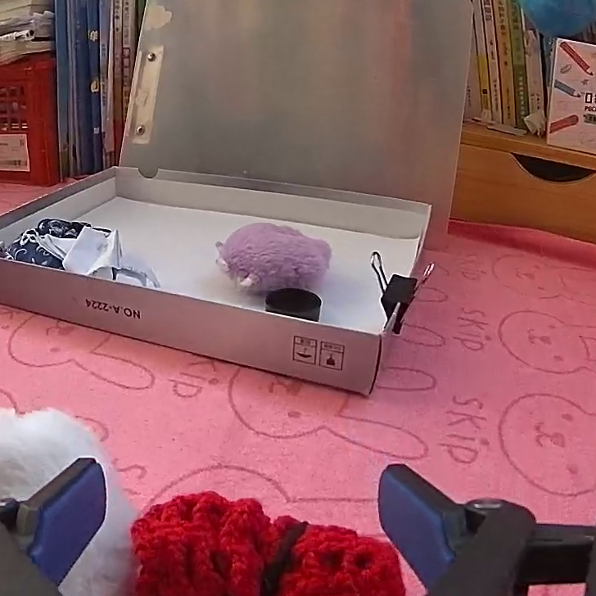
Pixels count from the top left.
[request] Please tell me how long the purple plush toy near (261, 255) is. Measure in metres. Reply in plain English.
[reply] 0.071 m end to end.
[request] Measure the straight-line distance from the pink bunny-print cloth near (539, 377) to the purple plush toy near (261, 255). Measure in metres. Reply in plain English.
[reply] Roughly 0.182 m.
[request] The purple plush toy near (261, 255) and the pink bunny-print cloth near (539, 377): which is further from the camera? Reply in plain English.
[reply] The purple plush toy is the more distant one.
